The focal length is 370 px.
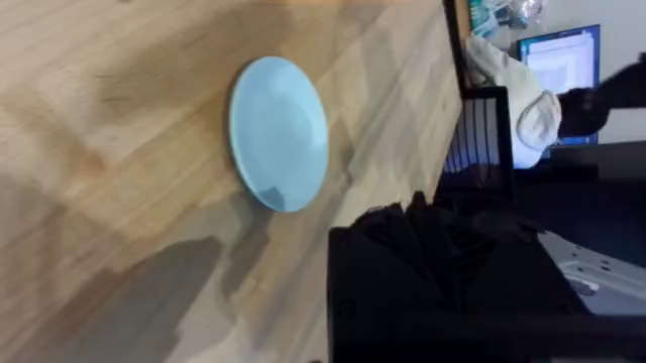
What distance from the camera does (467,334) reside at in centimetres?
10.5

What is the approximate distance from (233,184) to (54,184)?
0.334ft

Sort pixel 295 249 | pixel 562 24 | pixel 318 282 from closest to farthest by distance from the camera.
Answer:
1. pixel 295 249
2. pixel 318 282
3. pixel 562 24

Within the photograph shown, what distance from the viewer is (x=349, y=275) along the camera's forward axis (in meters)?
0.14

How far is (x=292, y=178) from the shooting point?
284mm

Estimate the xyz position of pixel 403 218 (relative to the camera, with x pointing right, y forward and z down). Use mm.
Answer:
(39, 174, 16)

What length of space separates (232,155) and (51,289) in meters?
0.12

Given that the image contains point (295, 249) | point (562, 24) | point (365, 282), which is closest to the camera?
point (365, 282)

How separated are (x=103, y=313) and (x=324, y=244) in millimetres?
192

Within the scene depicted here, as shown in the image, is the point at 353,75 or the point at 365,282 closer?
the point at 365,282

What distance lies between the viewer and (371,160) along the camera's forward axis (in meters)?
0.42

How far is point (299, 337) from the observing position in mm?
294

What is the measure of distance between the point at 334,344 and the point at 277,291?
0.16m

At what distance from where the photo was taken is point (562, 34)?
195.5 centimetres

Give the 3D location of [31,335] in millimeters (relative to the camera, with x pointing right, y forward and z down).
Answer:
(-113, 145, 59)

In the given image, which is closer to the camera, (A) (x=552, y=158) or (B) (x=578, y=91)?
(B) (x=578, y=91)

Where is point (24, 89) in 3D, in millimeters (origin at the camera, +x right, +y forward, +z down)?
(-117, 146, -38)

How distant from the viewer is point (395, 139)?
19.21 inches

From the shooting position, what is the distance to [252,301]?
250 mm

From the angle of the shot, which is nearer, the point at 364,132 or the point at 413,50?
the point at 364,132

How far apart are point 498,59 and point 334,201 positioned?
1.60 meters

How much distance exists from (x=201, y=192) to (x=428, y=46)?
554 millimetres

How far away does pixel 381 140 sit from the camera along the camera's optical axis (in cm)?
44.8
